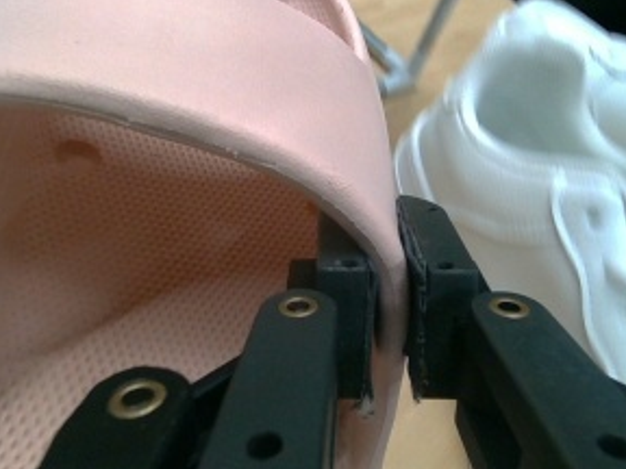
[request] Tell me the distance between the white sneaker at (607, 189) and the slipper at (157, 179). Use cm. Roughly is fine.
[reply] About 14 centimeters
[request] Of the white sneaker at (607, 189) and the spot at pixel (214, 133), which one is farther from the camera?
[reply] The white sneaker at (607, 189)
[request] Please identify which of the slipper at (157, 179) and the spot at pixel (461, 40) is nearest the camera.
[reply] The slipper at (157, 179)
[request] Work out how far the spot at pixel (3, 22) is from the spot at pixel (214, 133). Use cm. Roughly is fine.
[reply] About 4 centimeters
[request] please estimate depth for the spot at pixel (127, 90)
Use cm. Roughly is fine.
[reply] About 7 centimeters
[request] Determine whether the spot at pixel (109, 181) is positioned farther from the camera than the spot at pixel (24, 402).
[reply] Yes
